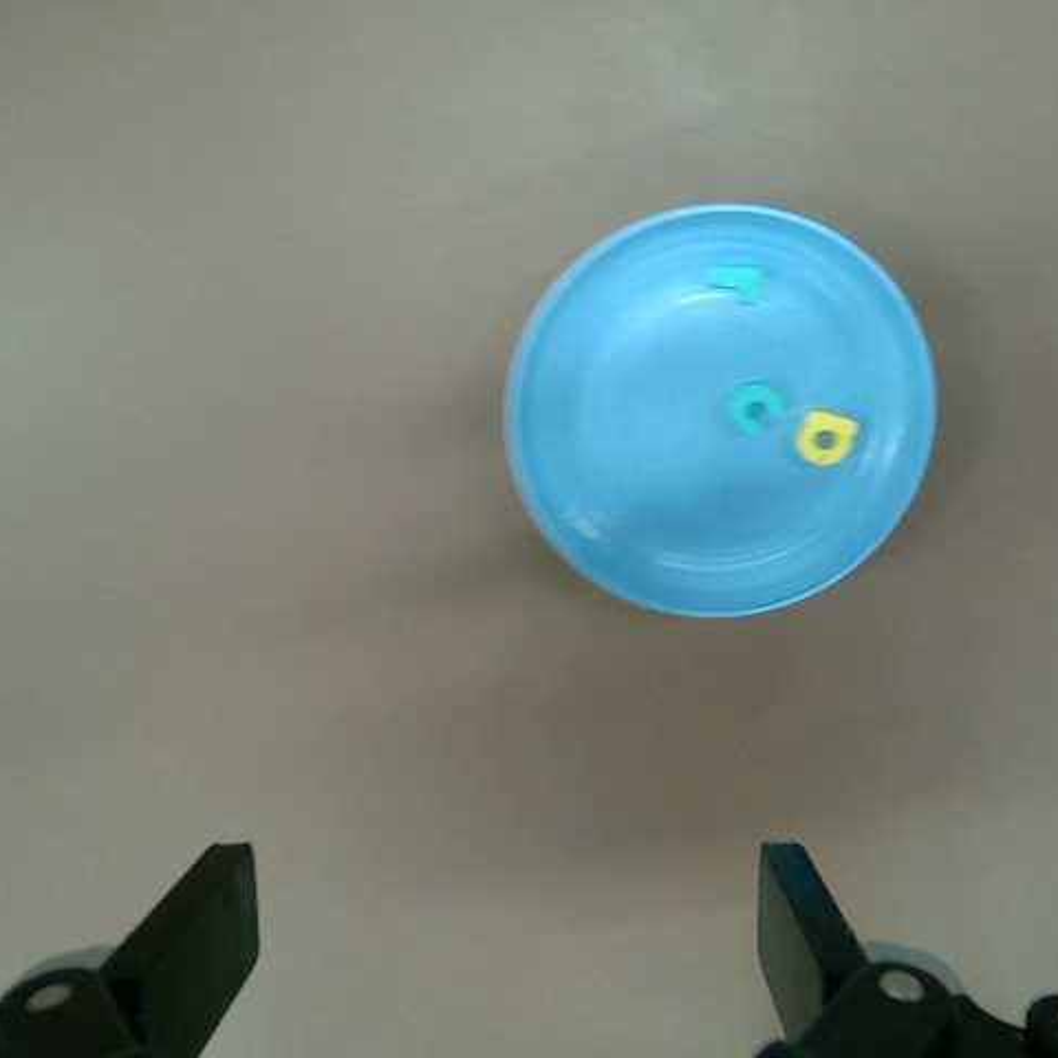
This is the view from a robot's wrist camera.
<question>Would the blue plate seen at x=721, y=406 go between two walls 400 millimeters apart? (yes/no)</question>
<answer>yes</answer>
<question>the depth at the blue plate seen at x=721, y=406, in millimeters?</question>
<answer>414 millimeters</answer>
